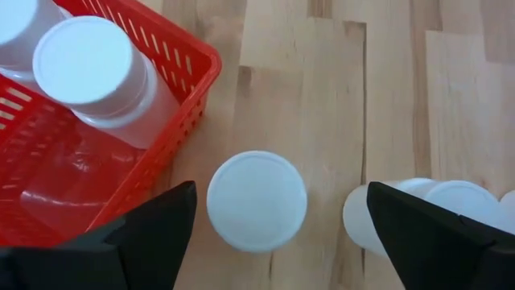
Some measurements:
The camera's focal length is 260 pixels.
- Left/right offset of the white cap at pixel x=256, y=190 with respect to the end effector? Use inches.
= 0.4 to the left
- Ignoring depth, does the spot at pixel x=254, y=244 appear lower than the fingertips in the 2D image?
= yes
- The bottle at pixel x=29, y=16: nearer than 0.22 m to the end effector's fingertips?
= yes
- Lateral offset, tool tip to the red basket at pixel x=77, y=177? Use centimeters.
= 12.1 to the left
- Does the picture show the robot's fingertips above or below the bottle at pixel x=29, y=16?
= below
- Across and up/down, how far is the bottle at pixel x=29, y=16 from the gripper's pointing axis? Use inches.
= 3.8 to the left; 2.7 up
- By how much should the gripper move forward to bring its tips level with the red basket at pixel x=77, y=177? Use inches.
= 1.8
